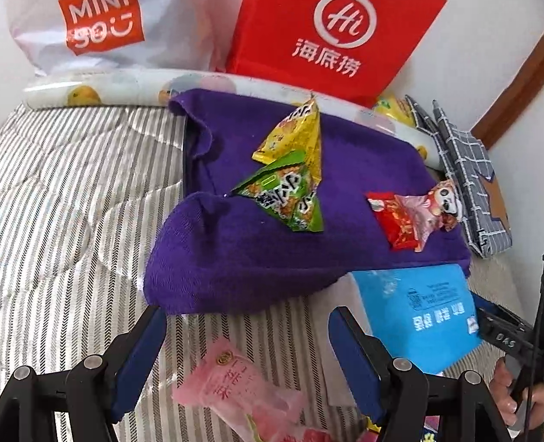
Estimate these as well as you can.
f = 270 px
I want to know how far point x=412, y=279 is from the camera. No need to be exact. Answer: Depth: 17 cm.
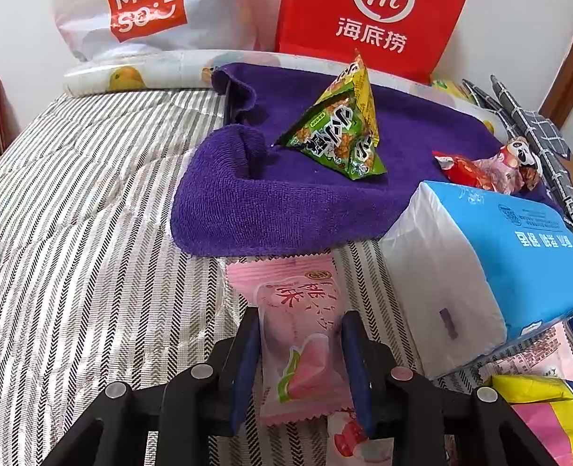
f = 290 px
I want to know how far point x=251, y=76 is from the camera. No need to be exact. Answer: Depth: 26 cm.
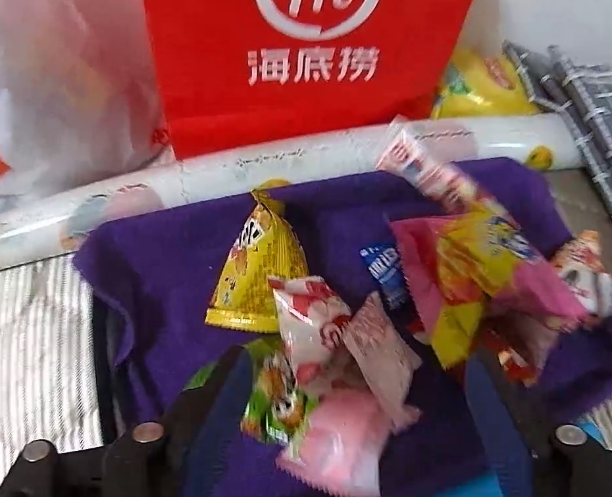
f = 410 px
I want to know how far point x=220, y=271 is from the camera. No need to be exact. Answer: Depth: 27 cm.
